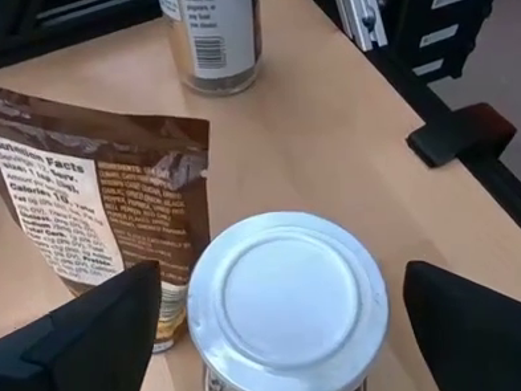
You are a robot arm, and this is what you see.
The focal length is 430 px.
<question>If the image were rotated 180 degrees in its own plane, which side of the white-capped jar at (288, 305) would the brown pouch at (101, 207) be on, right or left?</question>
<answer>right</answer>
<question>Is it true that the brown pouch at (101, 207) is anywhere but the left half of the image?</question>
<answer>no</answer>
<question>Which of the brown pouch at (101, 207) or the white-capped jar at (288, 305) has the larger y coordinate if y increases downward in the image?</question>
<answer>the white-capped jar</answer>
